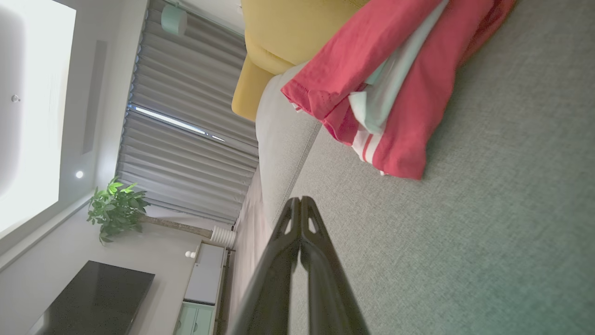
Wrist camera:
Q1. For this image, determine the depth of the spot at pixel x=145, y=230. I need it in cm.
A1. 331.5 cm from the camera.

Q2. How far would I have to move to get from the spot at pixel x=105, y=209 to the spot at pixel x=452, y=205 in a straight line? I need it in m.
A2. Roughly 3.659 m in a straight line.

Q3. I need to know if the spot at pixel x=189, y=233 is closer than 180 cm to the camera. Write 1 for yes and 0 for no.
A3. 0

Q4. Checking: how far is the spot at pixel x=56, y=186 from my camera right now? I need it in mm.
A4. 2672 mm from the camera.

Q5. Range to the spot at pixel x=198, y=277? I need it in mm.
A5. 2547 mm or so.

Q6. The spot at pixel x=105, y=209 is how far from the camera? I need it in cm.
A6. That's 279.8 cm.

